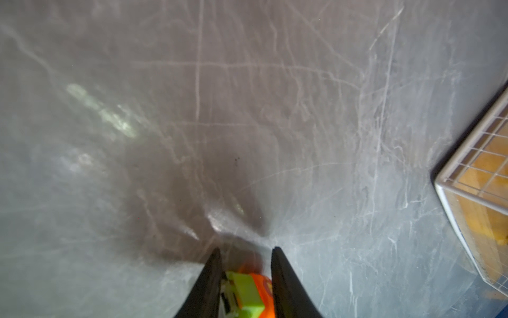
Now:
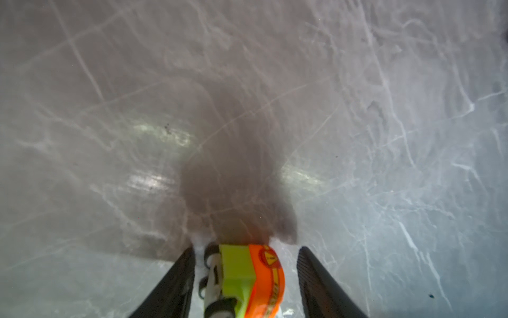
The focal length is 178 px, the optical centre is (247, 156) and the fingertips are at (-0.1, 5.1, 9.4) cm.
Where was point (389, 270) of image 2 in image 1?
[332, 308]
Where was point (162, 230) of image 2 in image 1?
[183, 248]
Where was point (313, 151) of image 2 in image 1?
[323, 209]
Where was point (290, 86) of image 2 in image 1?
[329, 160]
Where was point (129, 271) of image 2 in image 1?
[126, 286]
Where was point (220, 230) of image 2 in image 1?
[233, 257]
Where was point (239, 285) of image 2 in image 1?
[250, 315]
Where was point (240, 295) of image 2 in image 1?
out of view
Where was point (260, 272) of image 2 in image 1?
[267, 302]
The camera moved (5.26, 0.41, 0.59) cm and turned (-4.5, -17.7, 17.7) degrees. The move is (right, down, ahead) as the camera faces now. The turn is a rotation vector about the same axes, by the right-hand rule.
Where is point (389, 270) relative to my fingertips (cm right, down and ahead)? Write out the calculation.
In image 1: (332, 308)
Lens distortion: small
Corrected for the turn = (332, 308) rotated by (4.5, 17.7, -17.7) degrees = (459, 275)
Parallax in x = 459 - 389 = 70 px
Pixels from centre = 459 - 247 = 212 px
Depth = (focal length · move right - pixels from centre · move ahead) / parallax = (178 · 5.26 - 212 · 0.59) / 70 = (936.28 - 125.08) / 70 = 811.2 / 70 = 11.6 cm
Right of the camera ≈ 9.3 cm
Down from the camera ≈ 7.0 cm
Offset = (right, down, depth) - fingertips = (9.3, 7.0, 11.6) - (-0.1, 5.1, 9.4) = (9.4, 1.9, 2.2) cm
Between the fingers? no
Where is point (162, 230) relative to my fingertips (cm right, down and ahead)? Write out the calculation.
In image 1: (183, 248)
Lens distortion: small
Corrected for the turn = (183, 248) rotated by (4.5, 17.7, -17.7) degrees = (267, 234)
Parallax in x = 267 - 162 = 105 px
Pixels from centre = 267 - 247 = 20 px
Depth = (focal length · move right - pixels from centre · move ahead) / parallax = (178 · 5.26 - 20 · 0.59) / 105 = (936.28 - 11.8) / 105 = 924.48 / 105 = 8.8 cm
Right of the camera ≈ -4.2 cm
Down from the camera ≈ 3.4 cm
Offset = (right, down, depth) - fingertips = (-4.2, 3.4, 8.8) - (-0.1, 5.1, 9.4) = (-4.1, -1.7, -0.6) cm
Between the fingers? maybe
